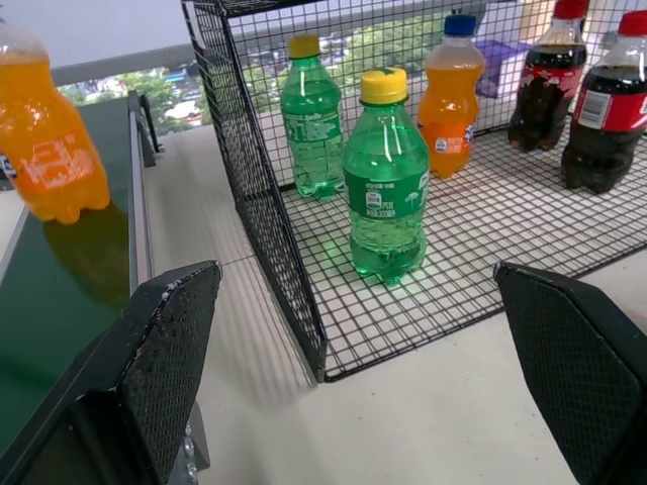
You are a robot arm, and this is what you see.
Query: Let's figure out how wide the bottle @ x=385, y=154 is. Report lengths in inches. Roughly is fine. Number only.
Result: 2
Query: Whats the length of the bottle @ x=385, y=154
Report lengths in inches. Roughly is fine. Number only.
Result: 6
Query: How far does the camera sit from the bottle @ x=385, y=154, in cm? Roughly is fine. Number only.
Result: 26
